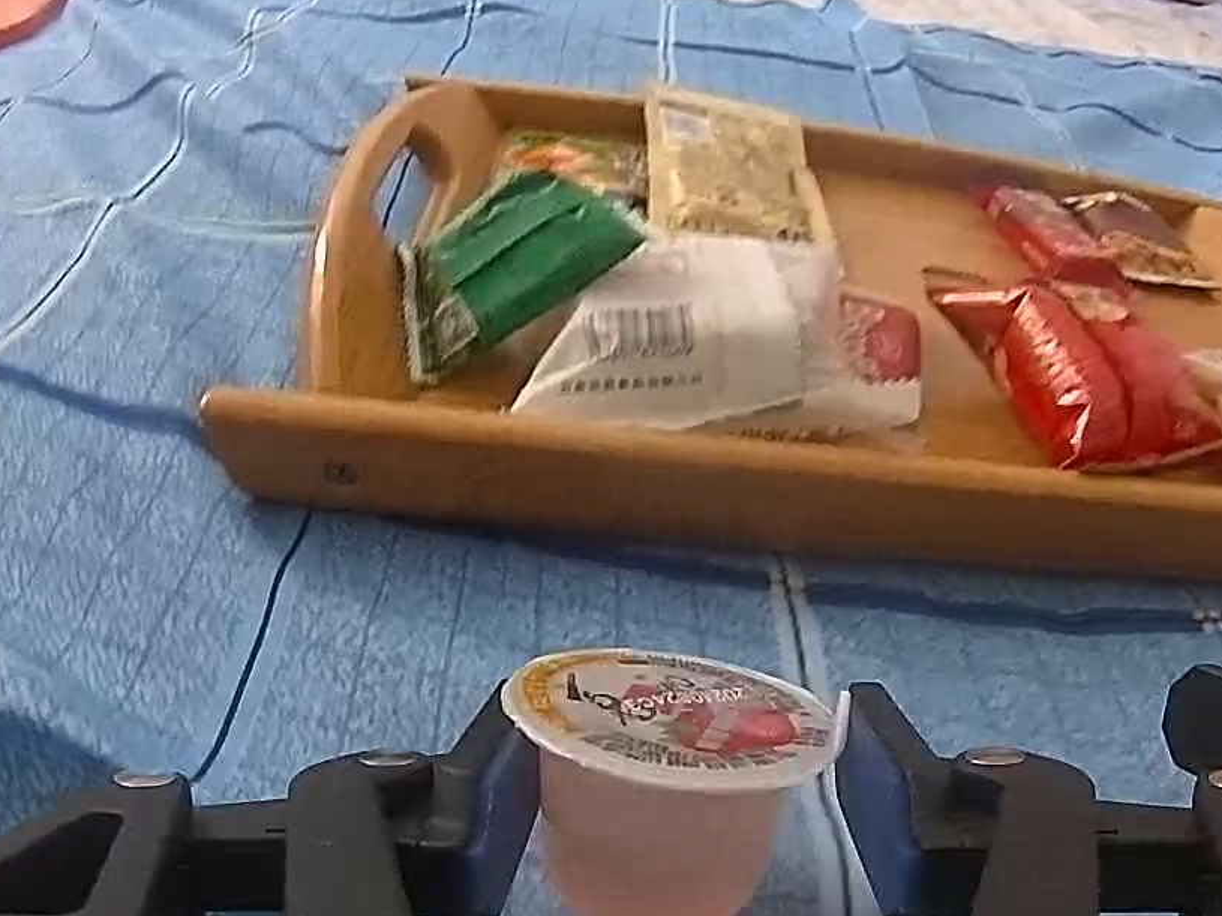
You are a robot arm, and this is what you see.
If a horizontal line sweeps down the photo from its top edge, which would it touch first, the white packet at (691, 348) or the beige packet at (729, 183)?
the beige packet
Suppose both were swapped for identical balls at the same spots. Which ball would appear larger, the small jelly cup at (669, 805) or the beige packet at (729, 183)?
the small jelly cup
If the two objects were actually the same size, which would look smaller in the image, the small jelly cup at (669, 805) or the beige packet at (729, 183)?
the beige packet
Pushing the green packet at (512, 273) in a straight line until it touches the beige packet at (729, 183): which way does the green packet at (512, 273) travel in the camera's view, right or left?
right
